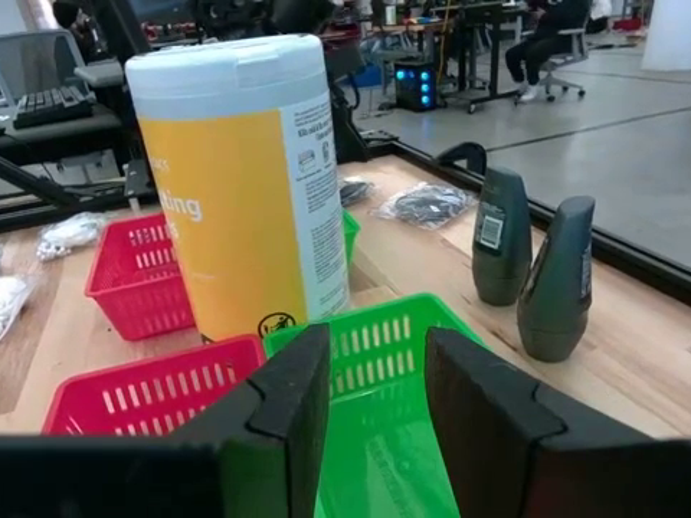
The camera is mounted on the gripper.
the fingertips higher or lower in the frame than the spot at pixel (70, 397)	higher
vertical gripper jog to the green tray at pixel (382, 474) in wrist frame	down 140 mm
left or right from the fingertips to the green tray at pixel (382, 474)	right
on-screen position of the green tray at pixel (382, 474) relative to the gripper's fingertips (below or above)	below
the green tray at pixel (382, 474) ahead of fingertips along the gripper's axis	98 mm
